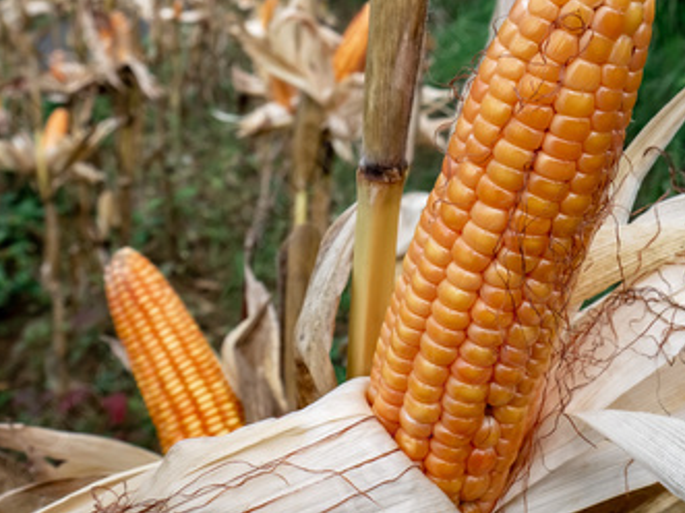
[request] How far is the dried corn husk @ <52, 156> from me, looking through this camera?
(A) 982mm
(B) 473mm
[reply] (A)
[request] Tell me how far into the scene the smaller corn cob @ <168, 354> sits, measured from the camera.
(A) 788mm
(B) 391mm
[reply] (B)
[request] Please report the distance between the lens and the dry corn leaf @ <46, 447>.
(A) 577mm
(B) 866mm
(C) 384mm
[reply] (C)
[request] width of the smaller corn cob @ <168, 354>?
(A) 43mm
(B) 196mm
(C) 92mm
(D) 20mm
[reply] (A)
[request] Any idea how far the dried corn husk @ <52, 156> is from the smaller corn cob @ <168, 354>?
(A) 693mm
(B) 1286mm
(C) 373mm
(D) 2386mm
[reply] (A)
